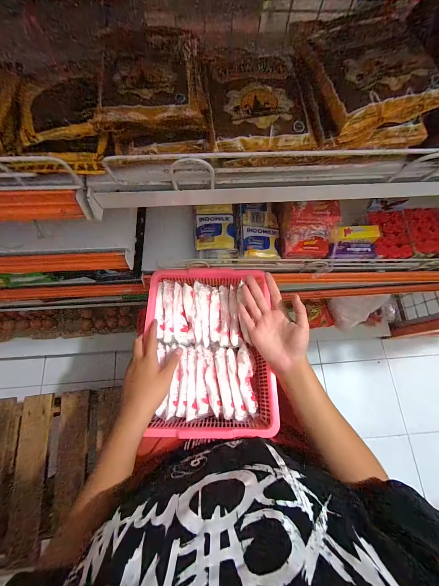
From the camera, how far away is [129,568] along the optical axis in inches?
7.77

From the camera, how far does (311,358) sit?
111.8 centimetres

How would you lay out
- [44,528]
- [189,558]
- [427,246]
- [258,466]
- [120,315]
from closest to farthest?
[189,558] < [258,466] < [427,246] < [44,528] < [120,315]

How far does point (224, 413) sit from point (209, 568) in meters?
0.201

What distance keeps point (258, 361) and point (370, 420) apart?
101.4cm

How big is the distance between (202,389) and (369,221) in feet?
1.506

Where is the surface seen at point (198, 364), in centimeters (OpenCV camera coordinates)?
(-3.8, 12.9, 42.3)

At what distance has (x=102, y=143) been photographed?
0.237 m

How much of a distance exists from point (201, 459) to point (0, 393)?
128.8 cm

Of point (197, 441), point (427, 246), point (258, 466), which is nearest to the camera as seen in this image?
point (258, 466)

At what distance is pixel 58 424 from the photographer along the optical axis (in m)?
0.612

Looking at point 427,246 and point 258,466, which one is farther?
point 427,246

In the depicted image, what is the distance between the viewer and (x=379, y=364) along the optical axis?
1092 mm

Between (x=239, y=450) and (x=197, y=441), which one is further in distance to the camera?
(x=197, y=441)

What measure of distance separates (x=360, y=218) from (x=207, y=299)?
0.350m

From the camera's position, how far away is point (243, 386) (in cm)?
40.5

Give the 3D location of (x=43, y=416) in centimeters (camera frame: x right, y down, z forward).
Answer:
(-45.6, 31.8, 61.1)

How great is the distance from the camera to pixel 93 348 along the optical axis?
1009 mm

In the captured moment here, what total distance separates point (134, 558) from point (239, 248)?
43.0 centimetres

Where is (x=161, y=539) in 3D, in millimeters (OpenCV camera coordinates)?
(-53, 222, 212)

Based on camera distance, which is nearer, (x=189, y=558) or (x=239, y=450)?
(x=189, y=558)

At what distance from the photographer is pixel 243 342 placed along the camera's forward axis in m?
0.431

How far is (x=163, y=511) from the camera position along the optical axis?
0.238 m
